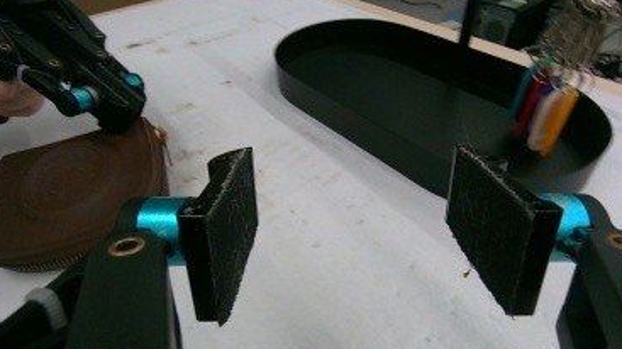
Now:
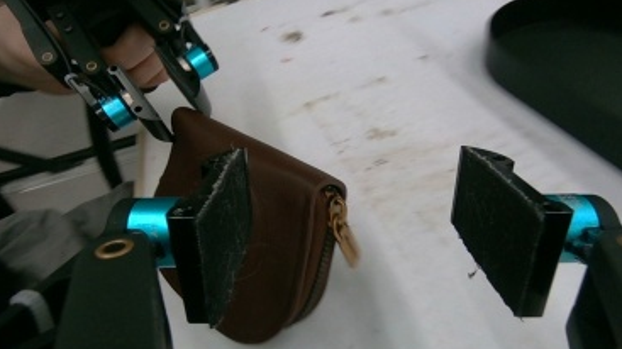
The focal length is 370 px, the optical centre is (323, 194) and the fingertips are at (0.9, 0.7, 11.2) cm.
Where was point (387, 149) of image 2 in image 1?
[195, 167]
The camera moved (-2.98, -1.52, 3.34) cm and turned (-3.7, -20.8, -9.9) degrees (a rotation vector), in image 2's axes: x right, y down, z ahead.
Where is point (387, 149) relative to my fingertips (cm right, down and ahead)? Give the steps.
Match in image 1: (195, 167)
Lens distortion: small
Corrected for the turn = (195, 167) rotated by (3.7, 20.8, 9.9) degrees = (341, 135)
Disparity in x = 341 - 387 = -46 px
Pixels from centre = 341 - 323 = 18 px
Depth = (focal length * move right - pixels from centre * move ahead) / disparity = (370 * (-2.98) - 18 * 3.34) / (-46) = (-1102.6 - 60.12) / (-46) = -1162.72 / (-46) = 25.3 cm
Right of the camera = (x - centre x) * depth / focal length = (387 - 323) * 25.3 / 370 = 4.4 cm
Down from the camera = (y - centre y) * depth / focal length = (149 - 194) * 25.3 / 370 = -3.1 cm
From the fingertips = (right, down, depth) - fingertips = (4.4, -3.1, 25.3) - (0.9, 0.7, 11.2) = (3.5, -3.8, 14.1) cm
Between the fingers? no
